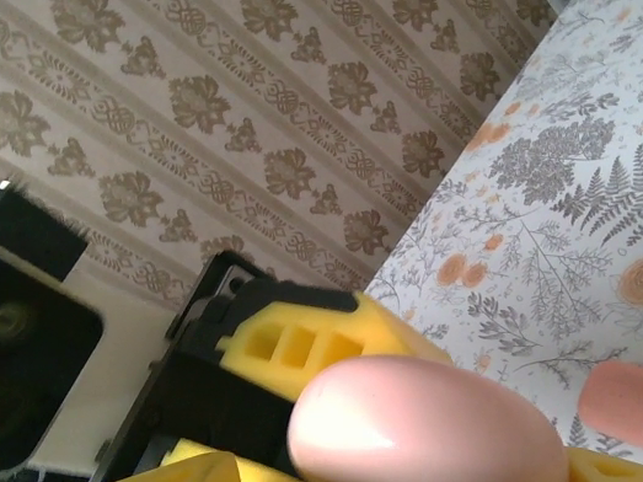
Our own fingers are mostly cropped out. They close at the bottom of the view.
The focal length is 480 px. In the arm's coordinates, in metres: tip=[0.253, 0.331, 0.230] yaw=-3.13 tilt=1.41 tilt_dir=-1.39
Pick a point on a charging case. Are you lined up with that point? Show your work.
Charging case: at (426, 445)
Going straight down, the gripper lands at: (392, 472)
Error right in the image ≈ 0.023 m
Error up in the image ≈ -0.013 m (measured in the arm's xy plane; from this camera angle, the point appears above the landing spot)
Image right, in the arm's axes = (cos(yaw), sin(yaw)) = (cos(-3.13), sin(-3.13)) = (-1.000, -0.012)
Image up, in the arm's axes = (-sin(yaw), cos(yaw)) = (0.012, -1.000)
Move = error right * image right + error up * image up = 0.023 * (-1.000, -0.012) + (-0.013) * (0.012, -1.000) = (-0.023, 0.013) m
New position = tip + move = (0.253, 0.331) + (-0.023, 0.013) = (0.230, 0.344) m
Length of the move = sqrt((-0.023)^2 + 0.013^2) = 0.026 m
Lined up (within 0.02 m)? 0.026 >= 0.02, so no
